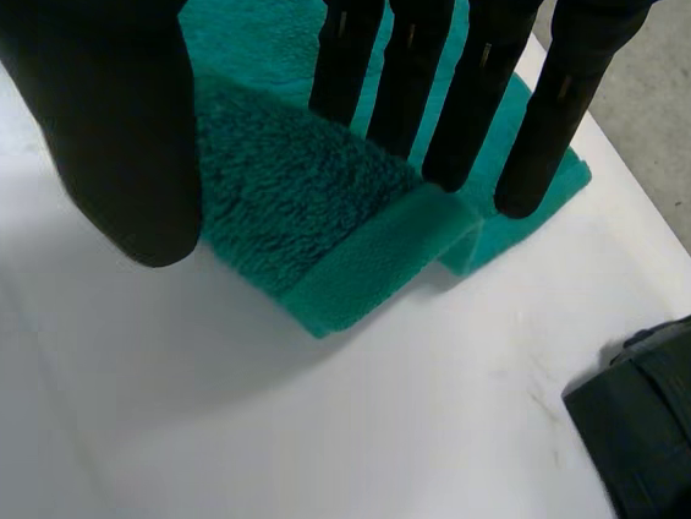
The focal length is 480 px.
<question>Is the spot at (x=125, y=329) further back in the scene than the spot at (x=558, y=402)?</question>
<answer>No.</answer>
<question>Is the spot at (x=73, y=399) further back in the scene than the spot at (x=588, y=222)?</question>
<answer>No.</answer>
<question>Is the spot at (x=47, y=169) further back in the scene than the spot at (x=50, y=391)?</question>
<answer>Yes.</answer>
